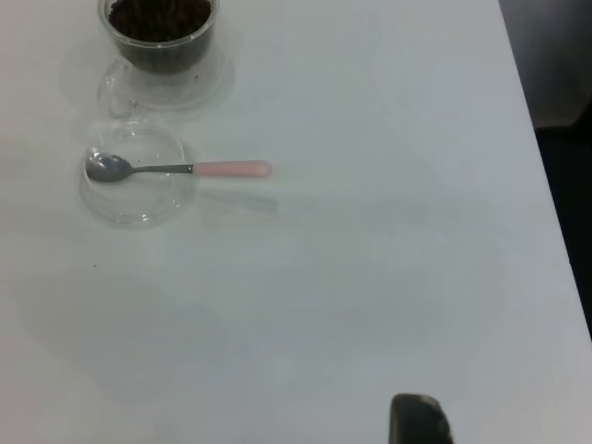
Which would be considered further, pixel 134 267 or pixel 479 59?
pixel 479 59

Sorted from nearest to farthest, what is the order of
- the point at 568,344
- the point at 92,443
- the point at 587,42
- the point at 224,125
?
the point at 92,443
the point at 568,344
the point at 224,125
the point at 587,42

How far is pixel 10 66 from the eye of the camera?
1.906 ft

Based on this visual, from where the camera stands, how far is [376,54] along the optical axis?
618mm

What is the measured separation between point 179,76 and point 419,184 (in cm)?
21.0

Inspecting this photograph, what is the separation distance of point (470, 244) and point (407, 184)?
65 millimetres

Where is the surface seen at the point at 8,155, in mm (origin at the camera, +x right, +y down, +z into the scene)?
(-212, -49, 537)

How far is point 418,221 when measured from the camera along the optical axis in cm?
53.8

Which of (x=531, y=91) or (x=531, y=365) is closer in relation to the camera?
(x=531, y=365)

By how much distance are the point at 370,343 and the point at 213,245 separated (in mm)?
130

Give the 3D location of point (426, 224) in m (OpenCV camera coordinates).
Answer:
(0.096, 0.002, 0.536)

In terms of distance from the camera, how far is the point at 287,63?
0.607 meters

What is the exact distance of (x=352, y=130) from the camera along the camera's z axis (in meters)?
0.576

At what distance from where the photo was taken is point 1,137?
0.545 meters

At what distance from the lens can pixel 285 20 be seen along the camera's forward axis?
631 millimetres

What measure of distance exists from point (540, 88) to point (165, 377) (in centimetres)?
85.8

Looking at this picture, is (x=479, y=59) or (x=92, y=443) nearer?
(x=92, y=443)

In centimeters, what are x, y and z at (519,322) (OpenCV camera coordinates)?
(15.3, 6.9, 50.2)

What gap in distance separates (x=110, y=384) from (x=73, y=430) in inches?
1.37

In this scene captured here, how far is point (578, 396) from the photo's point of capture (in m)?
0.479

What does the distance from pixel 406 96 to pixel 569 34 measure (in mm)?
543

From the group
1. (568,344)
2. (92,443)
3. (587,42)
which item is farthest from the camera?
(587,42)

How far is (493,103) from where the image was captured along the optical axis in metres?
0.598
